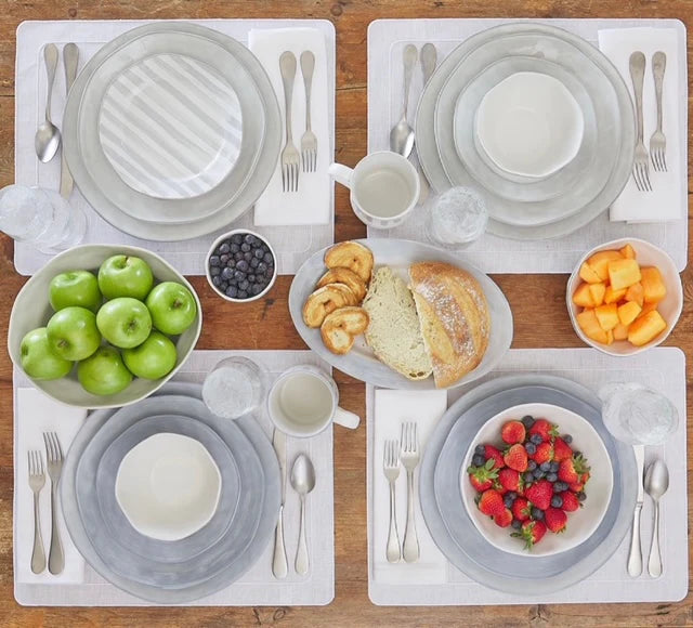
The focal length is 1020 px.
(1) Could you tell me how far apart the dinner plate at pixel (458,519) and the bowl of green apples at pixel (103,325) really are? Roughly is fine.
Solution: 2 feet
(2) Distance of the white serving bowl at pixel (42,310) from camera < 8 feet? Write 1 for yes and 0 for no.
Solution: 1
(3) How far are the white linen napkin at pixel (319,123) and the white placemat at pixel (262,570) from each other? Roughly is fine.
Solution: 2 feet
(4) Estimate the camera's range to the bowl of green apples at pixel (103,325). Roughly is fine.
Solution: 4 feet
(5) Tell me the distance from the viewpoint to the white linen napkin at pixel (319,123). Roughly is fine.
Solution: 5 feet
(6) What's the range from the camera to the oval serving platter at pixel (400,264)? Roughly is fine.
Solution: 5 feet
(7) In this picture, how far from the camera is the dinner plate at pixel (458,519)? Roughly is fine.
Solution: 5 feet
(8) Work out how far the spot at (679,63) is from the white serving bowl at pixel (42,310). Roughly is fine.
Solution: 3 feet
